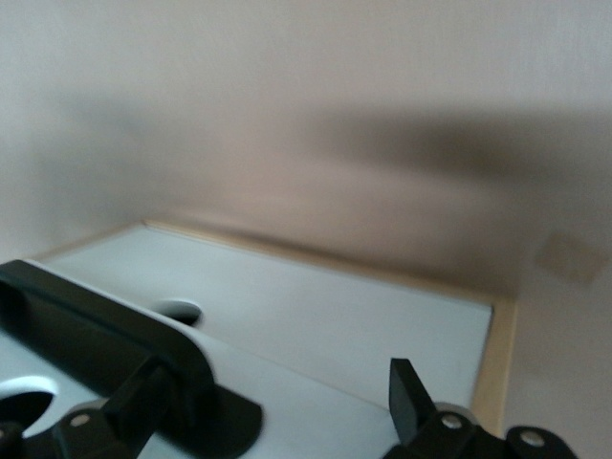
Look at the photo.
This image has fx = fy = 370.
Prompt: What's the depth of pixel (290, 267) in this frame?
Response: about 27.6 cm

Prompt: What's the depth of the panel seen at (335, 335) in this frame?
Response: about 21.3 cm

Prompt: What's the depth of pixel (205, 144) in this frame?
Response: about 30.3 cm

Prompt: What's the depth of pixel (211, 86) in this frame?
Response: about 28.0 cm

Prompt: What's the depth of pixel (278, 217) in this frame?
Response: about 28.7 cm

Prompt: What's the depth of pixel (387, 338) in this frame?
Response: about 20.9 cm

